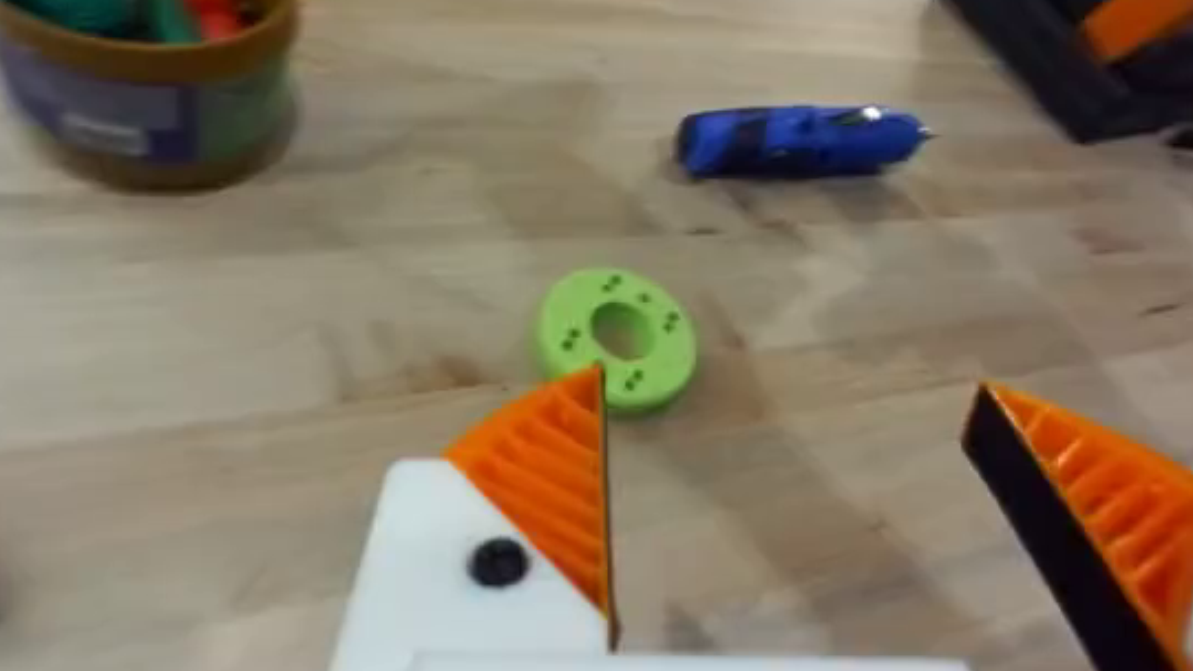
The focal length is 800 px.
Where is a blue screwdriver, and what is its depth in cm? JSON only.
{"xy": [798, 137], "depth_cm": 55.4}
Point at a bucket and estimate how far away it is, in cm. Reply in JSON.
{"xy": [133, 67], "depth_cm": 33.4}
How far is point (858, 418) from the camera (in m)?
0.483
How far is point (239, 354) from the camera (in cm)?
37.7
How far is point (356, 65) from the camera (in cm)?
50.2
